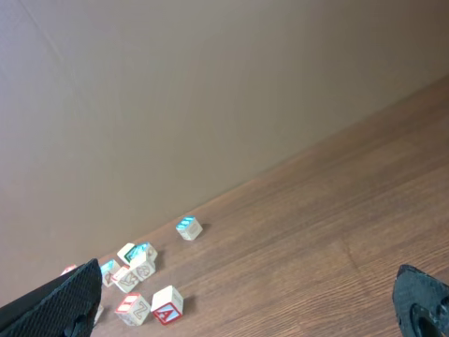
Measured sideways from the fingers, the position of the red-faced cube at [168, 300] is 4 inches to the left.
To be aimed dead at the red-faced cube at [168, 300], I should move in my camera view down.
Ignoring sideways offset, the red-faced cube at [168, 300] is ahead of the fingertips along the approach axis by 8 inches.
